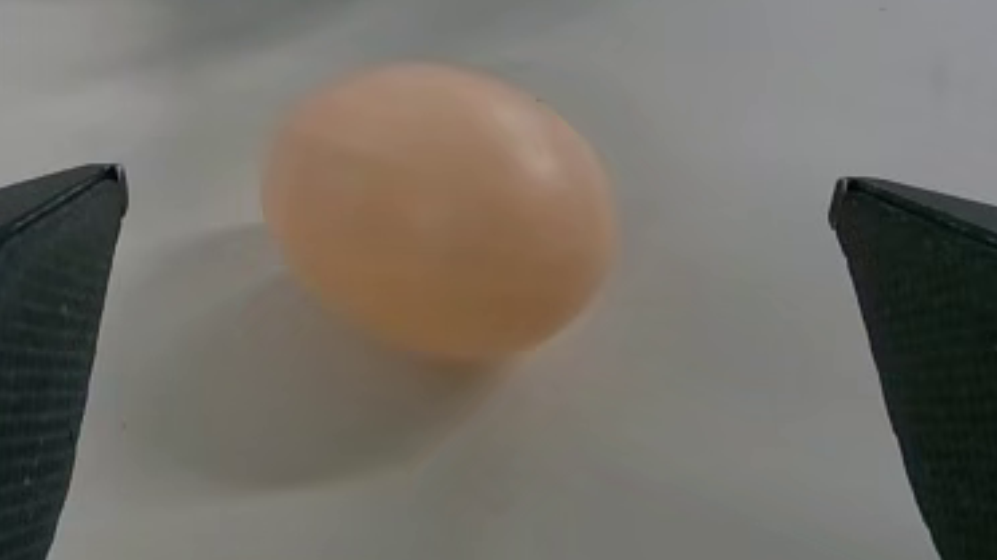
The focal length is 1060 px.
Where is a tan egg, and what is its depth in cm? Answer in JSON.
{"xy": [440, 210], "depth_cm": 12.7}
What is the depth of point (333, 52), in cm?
19.8
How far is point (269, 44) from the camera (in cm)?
19.9
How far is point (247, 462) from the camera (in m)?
0.136
